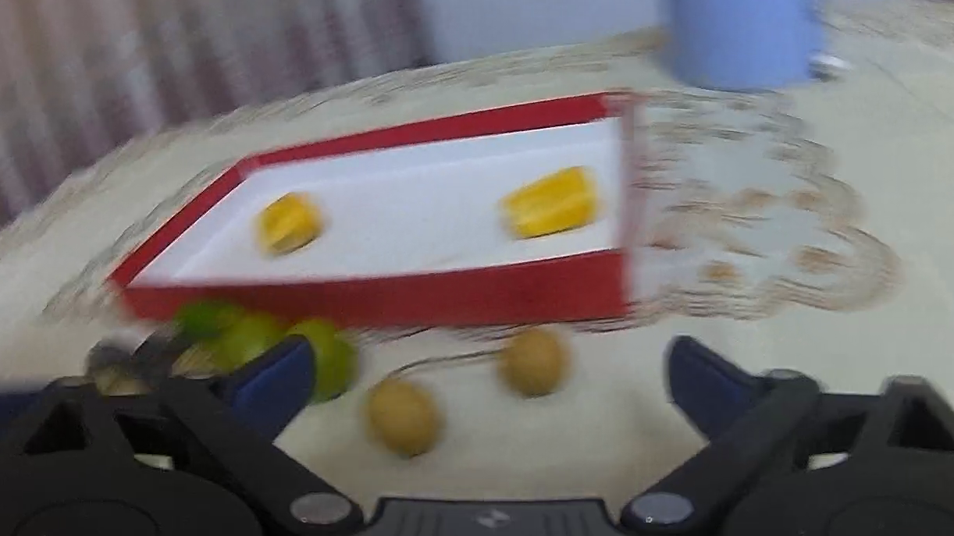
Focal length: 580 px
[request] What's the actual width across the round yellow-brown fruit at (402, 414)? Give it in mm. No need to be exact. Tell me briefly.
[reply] Probably around 29 mm.
